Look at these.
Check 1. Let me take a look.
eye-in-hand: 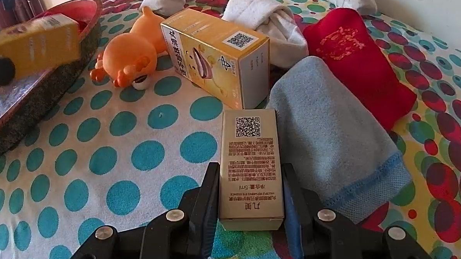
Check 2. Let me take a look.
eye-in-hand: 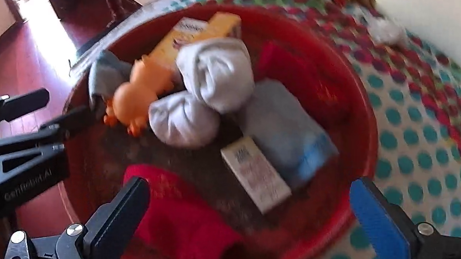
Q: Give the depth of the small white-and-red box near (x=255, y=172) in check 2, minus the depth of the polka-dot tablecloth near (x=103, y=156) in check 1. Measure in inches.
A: 1.6
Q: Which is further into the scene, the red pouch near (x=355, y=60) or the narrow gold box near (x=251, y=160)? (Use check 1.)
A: red pouch
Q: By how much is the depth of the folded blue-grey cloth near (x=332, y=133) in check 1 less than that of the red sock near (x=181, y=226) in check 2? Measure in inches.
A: 0.9
